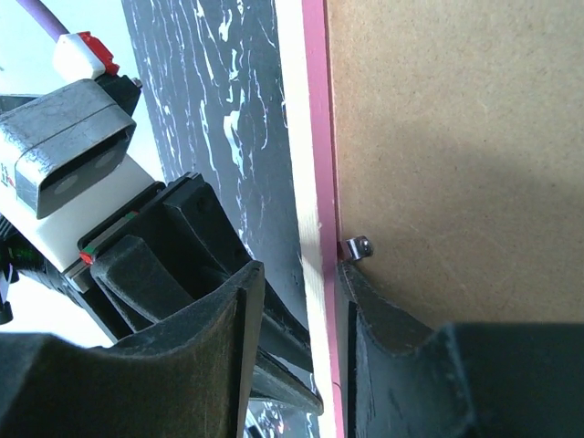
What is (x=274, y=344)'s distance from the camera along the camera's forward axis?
0.671 feet

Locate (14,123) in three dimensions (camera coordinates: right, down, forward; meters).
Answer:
(-0.089, -0.031, 0.132)

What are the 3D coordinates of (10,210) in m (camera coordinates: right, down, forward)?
(-0.106, -0.003, 0.155)

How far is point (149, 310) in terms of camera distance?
17.1cm

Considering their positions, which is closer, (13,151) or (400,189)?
(400,189)

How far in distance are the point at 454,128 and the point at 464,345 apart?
0.206 feet

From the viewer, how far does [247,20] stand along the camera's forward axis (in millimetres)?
183

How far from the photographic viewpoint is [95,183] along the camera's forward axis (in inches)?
7.02

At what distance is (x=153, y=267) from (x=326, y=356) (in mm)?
86

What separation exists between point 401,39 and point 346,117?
3.0 centimetres

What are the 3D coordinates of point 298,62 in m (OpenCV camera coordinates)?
(0.002, -0.046, 0.117)

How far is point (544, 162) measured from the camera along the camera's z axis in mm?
72

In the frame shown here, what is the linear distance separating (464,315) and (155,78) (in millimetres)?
359

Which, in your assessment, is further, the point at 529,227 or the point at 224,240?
the point at 224,240

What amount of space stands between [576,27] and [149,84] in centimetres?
41.2

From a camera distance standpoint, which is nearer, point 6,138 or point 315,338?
point 6,138

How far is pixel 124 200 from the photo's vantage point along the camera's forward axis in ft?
0.616

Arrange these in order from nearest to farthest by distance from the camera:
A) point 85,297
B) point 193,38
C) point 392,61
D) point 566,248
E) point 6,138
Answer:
point 566,248
point 392,61
point 6,138
point 85,297
point 193,38

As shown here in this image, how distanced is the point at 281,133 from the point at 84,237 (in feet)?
0.317

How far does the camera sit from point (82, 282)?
17.1cm

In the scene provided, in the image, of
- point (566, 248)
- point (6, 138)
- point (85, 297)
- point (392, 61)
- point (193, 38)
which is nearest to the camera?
point (566, 248)

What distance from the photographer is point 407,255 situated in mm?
116

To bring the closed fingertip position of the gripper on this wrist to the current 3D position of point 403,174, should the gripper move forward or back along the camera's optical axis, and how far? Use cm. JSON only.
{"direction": "back", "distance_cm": 4.4}

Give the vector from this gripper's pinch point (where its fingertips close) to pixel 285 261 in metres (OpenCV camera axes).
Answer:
(-0.005, 0.005, 0.081)

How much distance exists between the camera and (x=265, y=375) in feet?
0.620

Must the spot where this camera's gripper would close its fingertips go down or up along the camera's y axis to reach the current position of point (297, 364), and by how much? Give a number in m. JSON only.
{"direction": "down", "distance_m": 0.057}

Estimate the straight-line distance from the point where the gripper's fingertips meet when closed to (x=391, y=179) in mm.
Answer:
56
